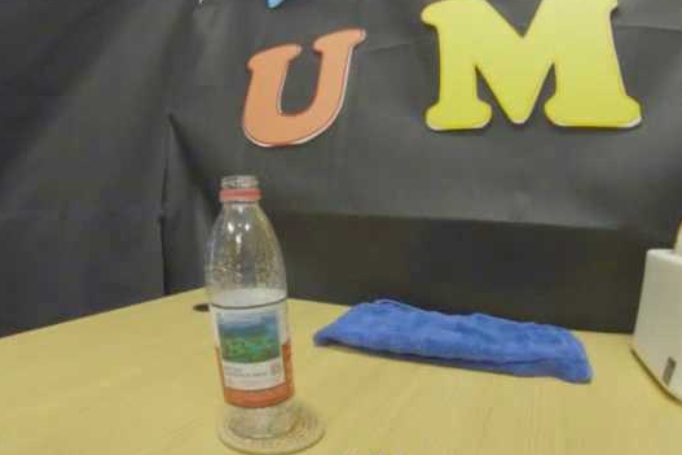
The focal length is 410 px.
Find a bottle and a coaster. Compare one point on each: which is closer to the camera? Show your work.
Bottle: at (245, 254), depth ≈ 26.4 cm
Coaster: at (302, 436), depth ≈ 30.7 cm
Depths: 26.4 < 30.7
Closer: bottle
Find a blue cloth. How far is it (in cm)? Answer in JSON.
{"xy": [475, 341], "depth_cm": 51.4}
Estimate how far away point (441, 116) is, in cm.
64.7
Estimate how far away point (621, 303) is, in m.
0.554
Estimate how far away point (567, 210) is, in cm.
56.5
